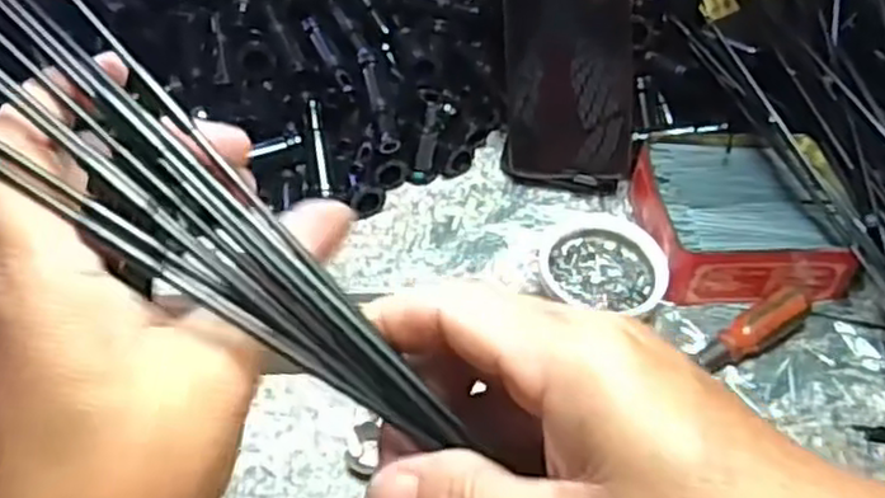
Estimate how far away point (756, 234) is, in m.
0.504
